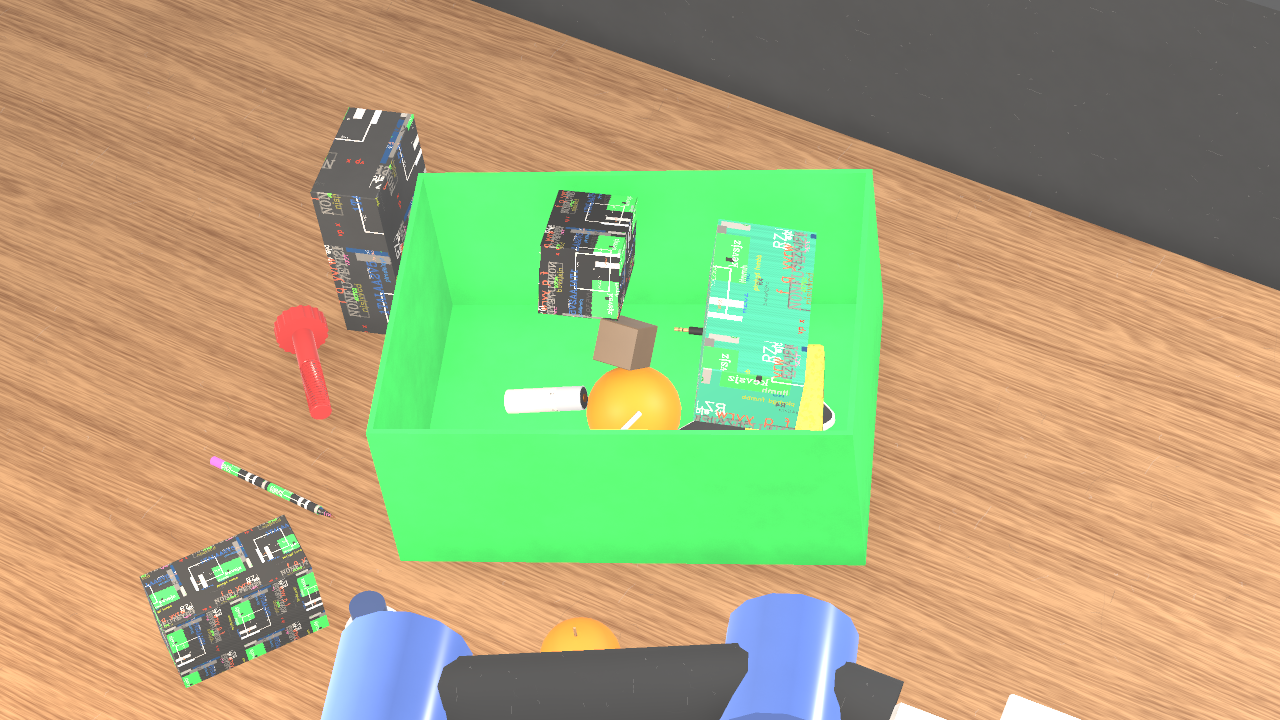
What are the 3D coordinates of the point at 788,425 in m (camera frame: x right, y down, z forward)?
(0.124, 0.055, 2.712)

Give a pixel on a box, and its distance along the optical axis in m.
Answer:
[235, 600], 2.668 m

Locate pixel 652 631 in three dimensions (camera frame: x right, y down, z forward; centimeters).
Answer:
(1.0, 22.7, 270.0)

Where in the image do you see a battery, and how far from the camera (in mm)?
(546,399), 2782 mm

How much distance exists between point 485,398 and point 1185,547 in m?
0.64

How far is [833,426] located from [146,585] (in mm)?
608

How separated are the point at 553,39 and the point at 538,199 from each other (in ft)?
1.27

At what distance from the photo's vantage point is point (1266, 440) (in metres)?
2.76

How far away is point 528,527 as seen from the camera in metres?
2.73

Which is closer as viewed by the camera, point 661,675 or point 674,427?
point 661,675

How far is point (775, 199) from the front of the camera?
282.4 cm

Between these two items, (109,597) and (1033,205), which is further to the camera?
(1033,205)

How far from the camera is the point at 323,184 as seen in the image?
283.7 centimetres

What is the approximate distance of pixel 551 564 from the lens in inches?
108.64

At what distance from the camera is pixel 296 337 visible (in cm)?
292.6

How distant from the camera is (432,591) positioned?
2754mm

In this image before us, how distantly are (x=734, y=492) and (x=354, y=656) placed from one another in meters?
0.66

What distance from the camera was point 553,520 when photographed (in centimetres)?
271.7

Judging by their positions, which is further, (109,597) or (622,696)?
(109,597)
